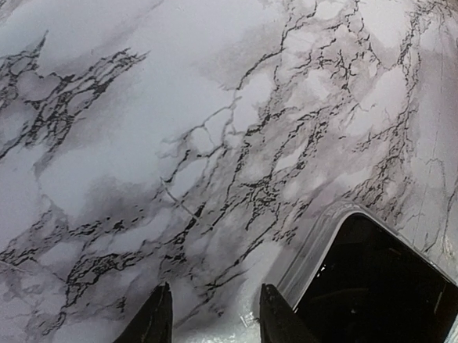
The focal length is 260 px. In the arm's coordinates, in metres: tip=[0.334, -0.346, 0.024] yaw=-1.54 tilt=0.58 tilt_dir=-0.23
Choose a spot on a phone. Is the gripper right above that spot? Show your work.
Phone: pixel (370, 290)
Where the gripper would land: (210, 286)
Error right in the image ≈ 0.086 m
Error up in the image ≈ -0.015 m
Image right, in the arm's axes = (cos(yaw), sin(yaw)) = (cos(-1.54), sin(-1.54)) = (0.031, -1.000)
Image up, in the arm's axes = (-sin(yaw), cos(yaw)) = (1.000, 0.031)
Move = error right · image right + error up · image up = 0.086 · (0.031, -1.000) + (-0.015) · (1.000, 0.031) = (-0.012, -0.086) m
Goal = tip + move = (0.334, -0.346) + (-0.012, -0.086) = (0.322, -0.432) m
Length of the move = √((-0.012)² + (-0.086)²) = 0.087 m
Lined up (within 0.02 m)? 0.087 ≥ 0.02, so no
